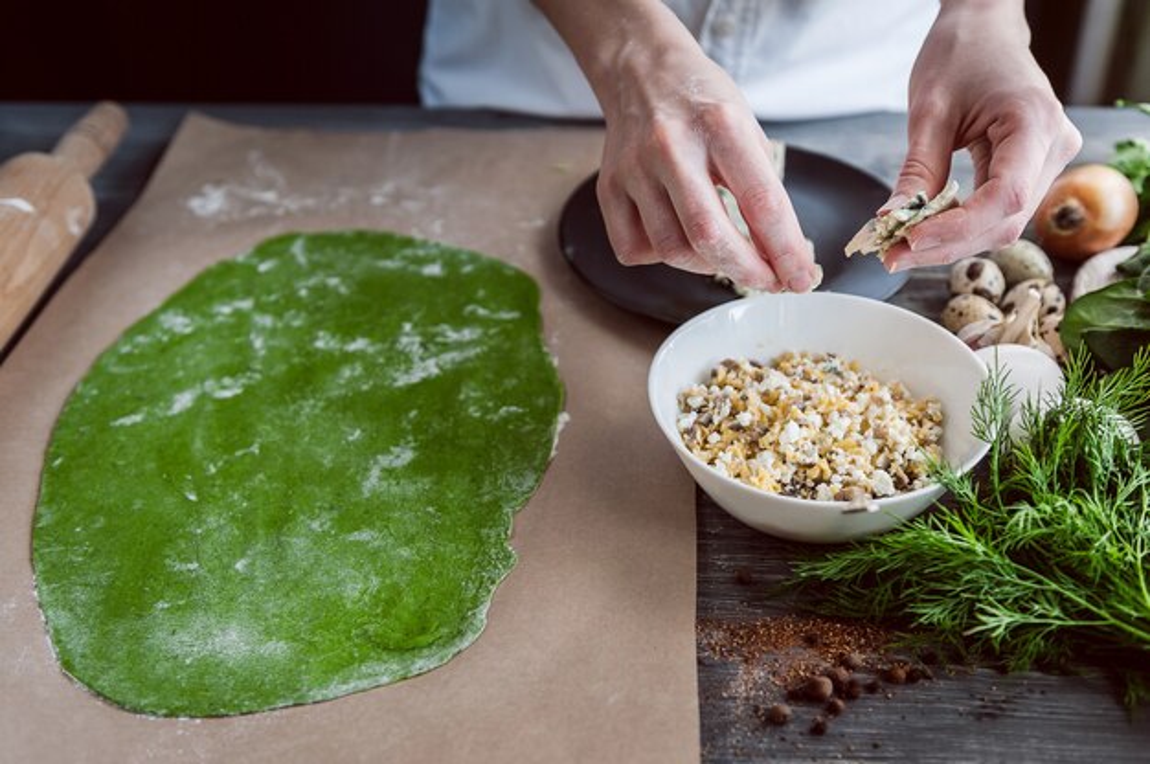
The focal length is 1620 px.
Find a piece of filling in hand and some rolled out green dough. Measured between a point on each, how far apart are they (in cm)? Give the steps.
Piece of filling in hand: at (901, 221), depth: about 76.9 cm
Rolled out green dough: at (294, 474), depth: about 81.5 cm
Gap in the image plane: about 32.0 cm
Depth gap = 81.5 - 76.9 = 4.6 cm
Distance = sqrt(gap in the image plane^2 + depth gap^2) = sqrt(32.0^2 + 4.6^2) = 32.3 cm
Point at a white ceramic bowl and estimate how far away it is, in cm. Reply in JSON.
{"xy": [849, 340], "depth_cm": 82.5}
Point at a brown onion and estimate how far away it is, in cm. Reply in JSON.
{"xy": [1086, 212], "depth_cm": 90.3}
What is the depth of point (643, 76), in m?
0.803
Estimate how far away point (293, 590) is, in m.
0.755
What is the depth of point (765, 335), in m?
0.831
